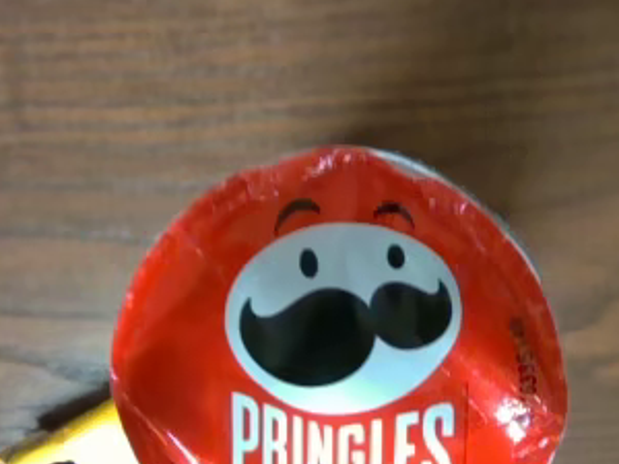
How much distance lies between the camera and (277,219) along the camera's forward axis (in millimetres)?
97

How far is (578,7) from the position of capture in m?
0.181

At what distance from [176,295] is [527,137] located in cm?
12.5

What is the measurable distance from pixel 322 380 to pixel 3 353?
0.162 metres

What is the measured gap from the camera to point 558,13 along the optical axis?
0.598ft

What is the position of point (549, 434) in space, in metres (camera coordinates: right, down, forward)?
(0.036, 0.030, 0.095)

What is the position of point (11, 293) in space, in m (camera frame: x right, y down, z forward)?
(-0.090, 0.019, 0.220)

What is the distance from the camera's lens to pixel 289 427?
3.78 inches

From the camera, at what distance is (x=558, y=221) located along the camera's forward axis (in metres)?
0.188

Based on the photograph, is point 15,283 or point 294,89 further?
point 15,283

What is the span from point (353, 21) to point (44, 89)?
9.3 cm

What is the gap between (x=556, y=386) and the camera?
9.7cm

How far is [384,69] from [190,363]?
121mm

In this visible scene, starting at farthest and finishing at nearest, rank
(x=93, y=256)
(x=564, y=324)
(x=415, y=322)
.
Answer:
(x=93, y=256)
(x=564, y=324)
(x=415, y=322)

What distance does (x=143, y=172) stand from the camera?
0.208 m

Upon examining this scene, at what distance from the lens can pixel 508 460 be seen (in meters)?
0.094

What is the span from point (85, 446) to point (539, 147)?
154 millimetres

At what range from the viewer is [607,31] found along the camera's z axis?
18.1cm

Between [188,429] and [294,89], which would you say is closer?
[188,429]

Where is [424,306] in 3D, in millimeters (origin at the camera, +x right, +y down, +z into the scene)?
(16, 10, 93)

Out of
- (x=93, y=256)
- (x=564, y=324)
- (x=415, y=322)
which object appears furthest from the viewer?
(x=93, y=256)

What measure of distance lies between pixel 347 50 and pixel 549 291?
0.091m
